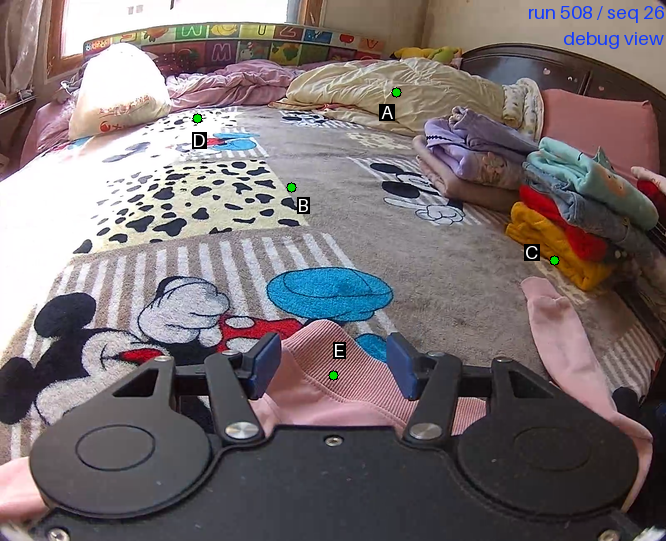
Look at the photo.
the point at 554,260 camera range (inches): 16
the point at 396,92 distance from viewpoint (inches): 35
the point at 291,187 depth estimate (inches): 18
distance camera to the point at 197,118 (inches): 33
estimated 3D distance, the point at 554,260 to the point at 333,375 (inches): 16
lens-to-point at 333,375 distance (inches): 8
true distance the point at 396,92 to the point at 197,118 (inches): 26
